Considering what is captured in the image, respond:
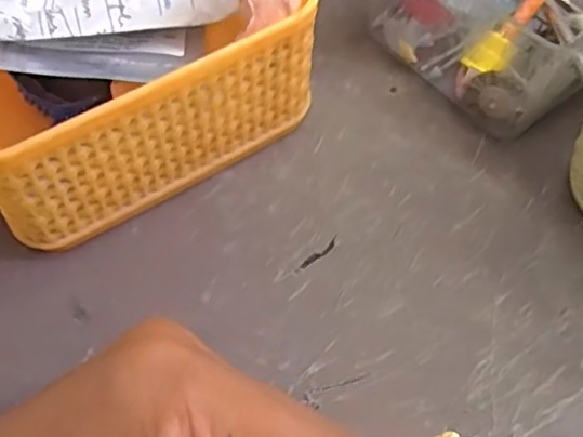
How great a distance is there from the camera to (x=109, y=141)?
0.21 meters

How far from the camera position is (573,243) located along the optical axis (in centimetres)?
24.7

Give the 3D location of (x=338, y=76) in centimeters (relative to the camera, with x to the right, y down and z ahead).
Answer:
(2.0, -6.2, 28.5)

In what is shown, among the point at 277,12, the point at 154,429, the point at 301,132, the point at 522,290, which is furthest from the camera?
the point at 301,132

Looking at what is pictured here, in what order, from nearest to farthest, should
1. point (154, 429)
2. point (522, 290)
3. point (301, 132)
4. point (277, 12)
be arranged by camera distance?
point (154, 429) < point (277, 12) < point (522, 290) < point (301, 132)

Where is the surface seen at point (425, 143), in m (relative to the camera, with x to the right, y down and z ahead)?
(0.054, -0.031, 0.267)

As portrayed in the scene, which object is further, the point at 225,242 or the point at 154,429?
the point at 225,242

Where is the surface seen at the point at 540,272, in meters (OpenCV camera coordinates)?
(0.089, 0.019, 0.240)

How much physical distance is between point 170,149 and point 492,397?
0.449 ft

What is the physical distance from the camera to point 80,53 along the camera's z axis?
22.7 centimetres

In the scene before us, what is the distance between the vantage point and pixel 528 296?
23.6 cm

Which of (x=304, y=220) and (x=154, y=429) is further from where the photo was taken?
(x=304, y=220)

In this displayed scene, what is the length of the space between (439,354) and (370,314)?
0.087ft

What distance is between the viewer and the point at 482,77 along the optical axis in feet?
0.84

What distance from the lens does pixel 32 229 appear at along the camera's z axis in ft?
0.73

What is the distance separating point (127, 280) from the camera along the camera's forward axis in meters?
0.23

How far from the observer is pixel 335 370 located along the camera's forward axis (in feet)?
0.72

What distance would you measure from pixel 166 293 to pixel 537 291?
0.13 meters

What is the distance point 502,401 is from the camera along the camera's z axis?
0.22m

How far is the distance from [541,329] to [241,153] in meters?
0.13

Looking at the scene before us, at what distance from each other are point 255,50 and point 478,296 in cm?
11.6

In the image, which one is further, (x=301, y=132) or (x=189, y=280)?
(x=301, y=132)

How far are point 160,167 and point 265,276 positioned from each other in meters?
0.06
